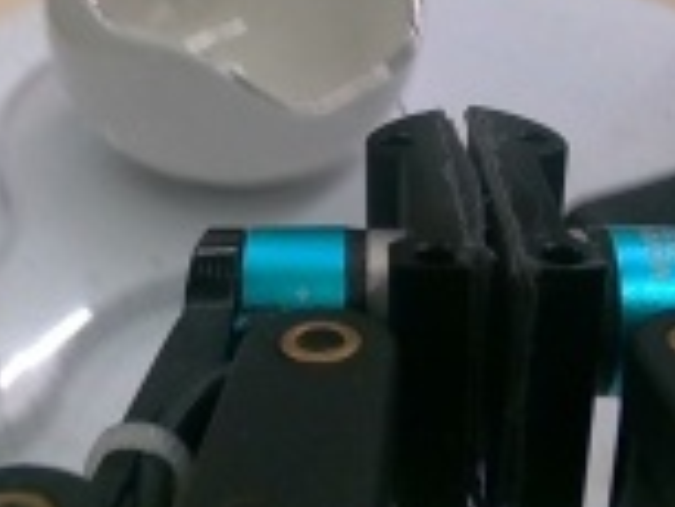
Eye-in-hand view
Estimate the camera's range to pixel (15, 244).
The camera is 13.2 inches from pixel (15, 244).

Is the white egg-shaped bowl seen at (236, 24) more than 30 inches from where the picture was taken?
no

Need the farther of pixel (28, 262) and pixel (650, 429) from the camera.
Pixel (28, 262) sits farther back.

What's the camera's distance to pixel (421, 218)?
I'd estimate 3.6 inches.

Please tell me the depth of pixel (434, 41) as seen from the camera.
It's 19.1 inches away.

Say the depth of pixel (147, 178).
It's 14.4 inches away.

